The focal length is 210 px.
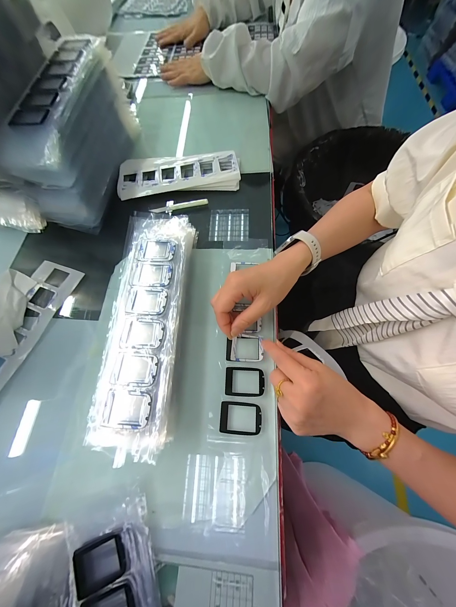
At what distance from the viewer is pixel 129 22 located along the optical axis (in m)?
0.744

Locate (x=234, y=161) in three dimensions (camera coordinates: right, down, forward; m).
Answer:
(0.013, -0.279, 0.408)

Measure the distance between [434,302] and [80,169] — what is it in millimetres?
495

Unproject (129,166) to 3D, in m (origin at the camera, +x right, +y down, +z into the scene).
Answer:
(-0.196, -0.274, 0.417)

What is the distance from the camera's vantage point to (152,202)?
41.0cm

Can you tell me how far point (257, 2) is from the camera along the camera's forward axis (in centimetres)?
71.4

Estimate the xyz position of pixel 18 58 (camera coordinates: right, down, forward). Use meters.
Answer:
(-0.333, -0.390, 0.332)

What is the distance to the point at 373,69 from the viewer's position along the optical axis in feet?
1.904

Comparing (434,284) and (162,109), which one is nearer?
(434,284)

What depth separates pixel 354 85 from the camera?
1.998 ft

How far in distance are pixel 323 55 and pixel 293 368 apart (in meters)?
0.664

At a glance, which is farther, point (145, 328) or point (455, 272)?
point (145, 328)

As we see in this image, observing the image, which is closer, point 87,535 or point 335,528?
point 87,535

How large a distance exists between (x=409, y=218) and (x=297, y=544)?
21.23 inches

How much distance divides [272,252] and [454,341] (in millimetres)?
240

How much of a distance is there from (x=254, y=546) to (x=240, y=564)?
21 mm

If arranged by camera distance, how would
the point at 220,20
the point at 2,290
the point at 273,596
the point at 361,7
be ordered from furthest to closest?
1. the point at 220,20
2. the point at 361,7
3. the point at 2,290
4. the point at 273,596

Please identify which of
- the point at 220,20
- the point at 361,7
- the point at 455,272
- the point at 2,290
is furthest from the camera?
the point at 220,20

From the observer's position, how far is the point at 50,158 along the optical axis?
0.925 ft

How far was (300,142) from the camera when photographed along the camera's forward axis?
0.770m

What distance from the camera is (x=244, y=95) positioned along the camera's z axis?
0.509m

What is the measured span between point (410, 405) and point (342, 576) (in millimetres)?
308

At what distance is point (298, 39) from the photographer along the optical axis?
1.416 ft
